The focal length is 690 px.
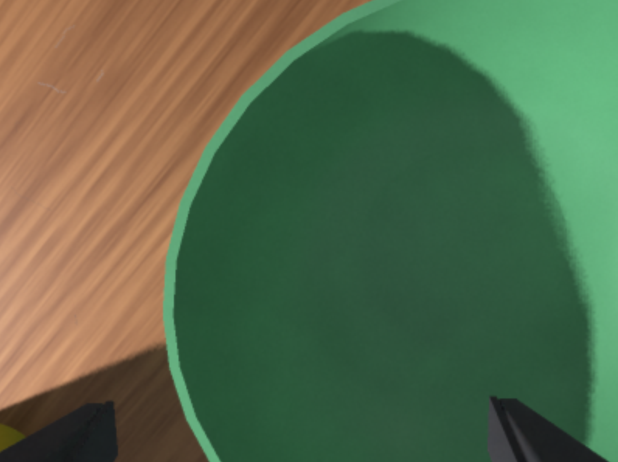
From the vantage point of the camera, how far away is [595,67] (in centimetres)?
21.5

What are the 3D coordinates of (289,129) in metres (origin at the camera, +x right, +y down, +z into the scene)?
(-0.006, -0.033, 0.221)

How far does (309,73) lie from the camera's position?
0.661ft

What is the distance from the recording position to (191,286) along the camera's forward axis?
213mm

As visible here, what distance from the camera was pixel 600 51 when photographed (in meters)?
0.208

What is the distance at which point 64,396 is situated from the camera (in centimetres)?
29.1

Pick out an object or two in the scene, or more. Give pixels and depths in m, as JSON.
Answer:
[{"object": "bowl", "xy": [499, 259], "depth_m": 0.262}]

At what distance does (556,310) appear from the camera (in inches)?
10.49

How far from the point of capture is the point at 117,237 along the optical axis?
0.270m

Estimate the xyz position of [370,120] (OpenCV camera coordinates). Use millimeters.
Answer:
(22, -39, 239)

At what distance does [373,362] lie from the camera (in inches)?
10.71
